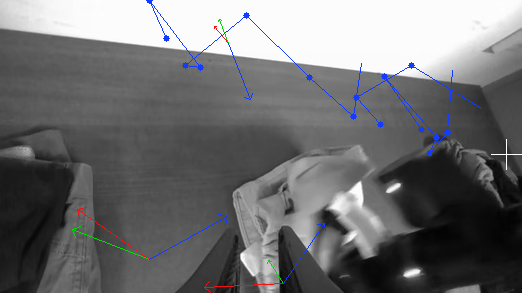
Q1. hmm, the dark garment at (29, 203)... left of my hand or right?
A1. left

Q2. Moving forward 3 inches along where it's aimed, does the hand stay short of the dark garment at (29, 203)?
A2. yes

